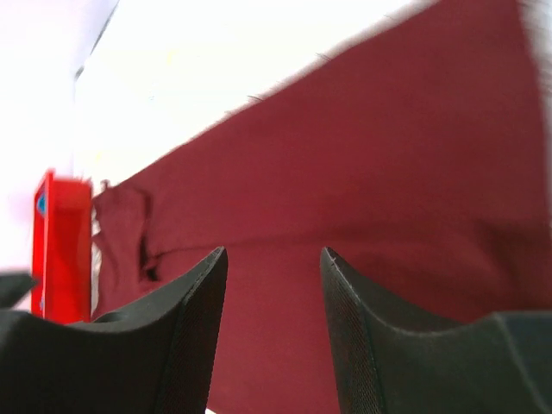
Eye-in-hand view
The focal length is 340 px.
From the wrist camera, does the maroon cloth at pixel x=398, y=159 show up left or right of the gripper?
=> right
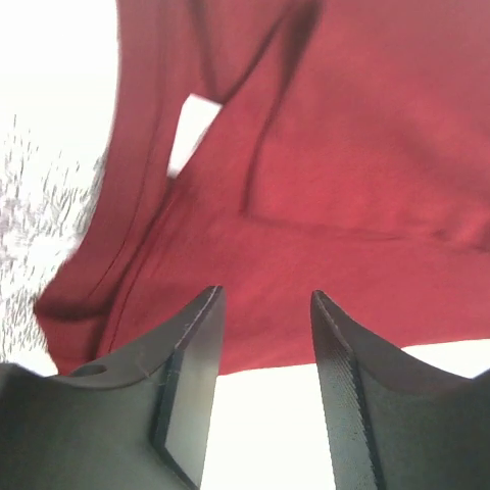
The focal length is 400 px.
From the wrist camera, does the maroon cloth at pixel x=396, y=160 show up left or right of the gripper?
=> right
